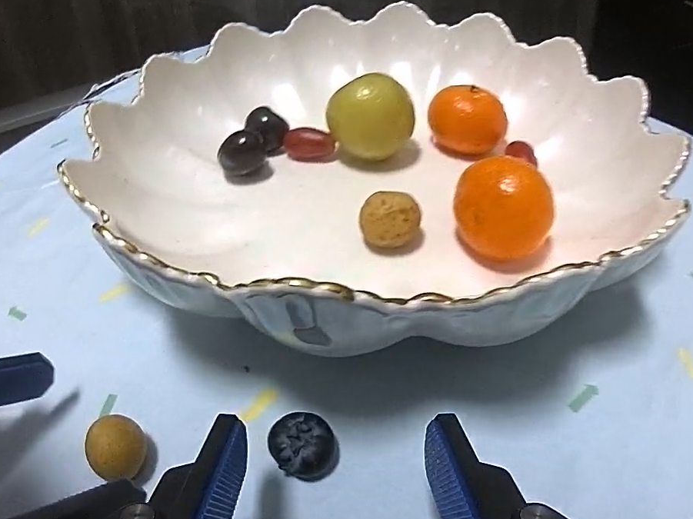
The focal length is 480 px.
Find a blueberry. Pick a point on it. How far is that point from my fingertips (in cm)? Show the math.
Where the fingertips would meet: at (336, 429), depth: about 12.9 cm
Blueberry: at (303, 445), depth: about 14.3 cm
Ahead = object depth - fingertip depth = 14.3 - 12.9 = 1.4 cm
Right of the fingertips: about -1.0 cm
Down from the fingertips: about 0.9 cm
Distance = sqrt(ahead^2 + right^2 + down^2) = sqrt(1.4^2 + (-1.0)^2 + 0.9^2) = 1.9 cm
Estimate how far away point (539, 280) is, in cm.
10.2
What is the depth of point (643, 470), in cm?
13.1
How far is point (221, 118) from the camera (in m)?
0.276
